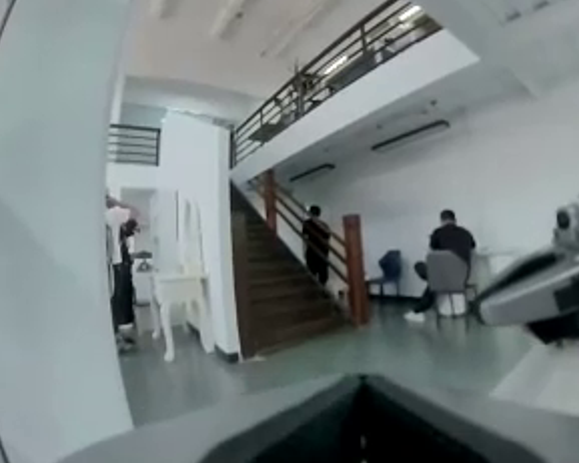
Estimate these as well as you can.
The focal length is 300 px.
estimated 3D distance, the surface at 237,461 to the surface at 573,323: 25.6 cm
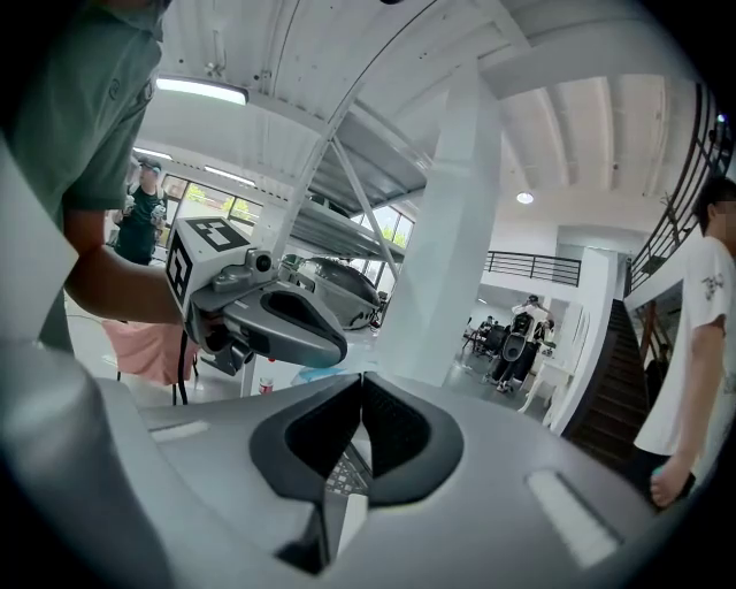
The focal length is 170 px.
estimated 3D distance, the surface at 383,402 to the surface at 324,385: 3.3 cm
